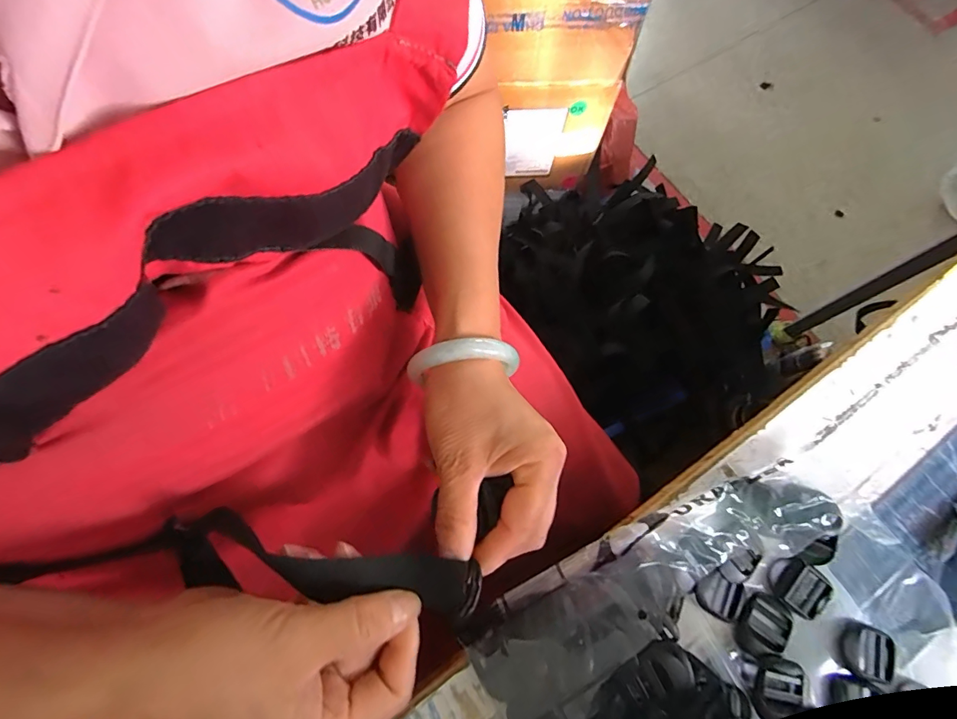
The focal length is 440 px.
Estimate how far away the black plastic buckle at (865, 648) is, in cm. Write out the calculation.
Endpoints: (865, 623), (865, 680)
Physical size: about 3.7 cm
Apparent size = 680 - 623 = 57 px
Distance from the camera = focal length * physical size / apparent size = 440 * 3.7 / 57 = 28.6 cm
